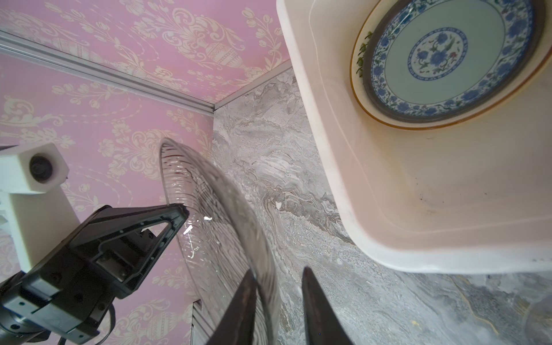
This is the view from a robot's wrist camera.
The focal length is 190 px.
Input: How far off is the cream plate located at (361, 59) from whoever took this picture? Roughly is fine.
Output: About 27 centimetres
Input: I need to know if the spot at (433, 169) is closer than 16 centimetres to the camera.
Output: No
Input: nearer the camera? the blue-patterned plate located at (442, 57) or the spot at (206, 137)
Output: The blue-patterned plate located at (442, 57)
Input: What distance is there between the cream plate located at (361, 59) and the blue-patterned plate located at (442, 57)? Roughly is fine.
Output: About 9 centimetres
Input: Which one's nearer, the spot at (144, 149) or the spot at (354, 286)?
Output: The spot at (354, 286)
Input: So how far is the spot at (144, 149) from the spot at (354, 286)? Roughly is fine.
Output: About 72 centimetres
